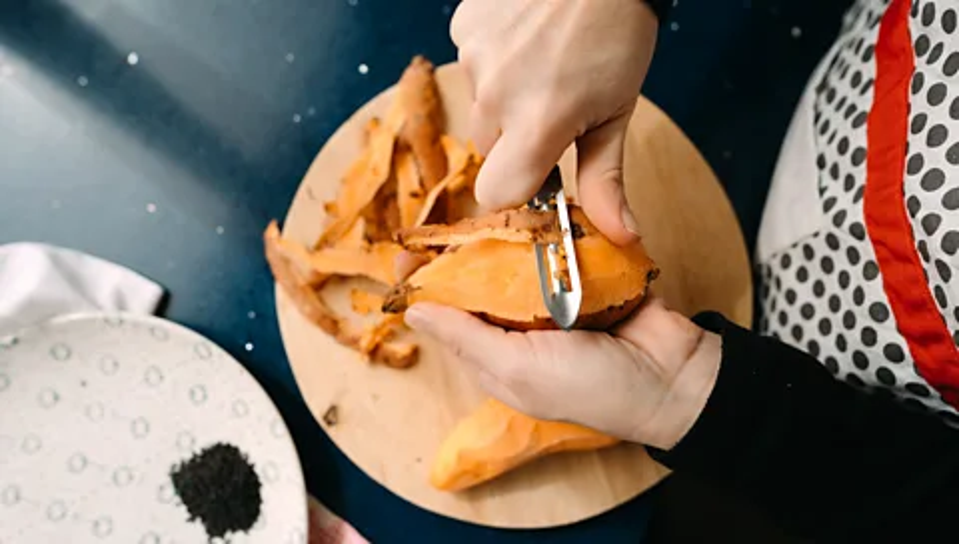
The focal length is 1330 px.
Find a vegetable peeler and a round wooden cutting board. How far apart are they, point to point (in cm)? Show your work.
Vegetable peeler: at (558, 257), depth ≈ 70.3 cm
Round wooden cutting board: at (444, 393), depth ≈ 83.9 cm
Gap in the image plane ≈ 10.6 cm
Depth gap = 83.9 - 70.3 = 13.6 cm
Distance = √(gap in the image plane² + depth gap²) = √(10.6² + 13.6²) = 17.2 cm
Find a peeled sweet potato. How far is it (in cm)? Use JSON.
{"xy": [514, 273], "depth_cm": 71.9}
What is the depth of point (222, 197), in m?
0.915
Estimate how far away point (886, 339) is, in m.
0.741
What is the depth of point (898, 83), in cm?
73.4
